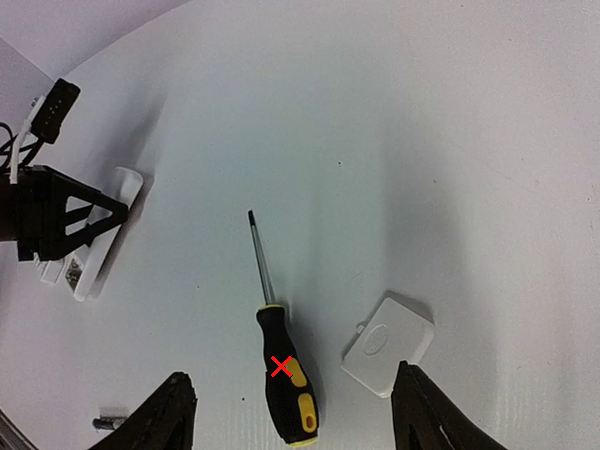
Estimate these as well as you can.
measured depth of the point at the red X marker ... 6.5 inches
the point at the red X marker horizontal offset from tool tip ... left 0.2 inches
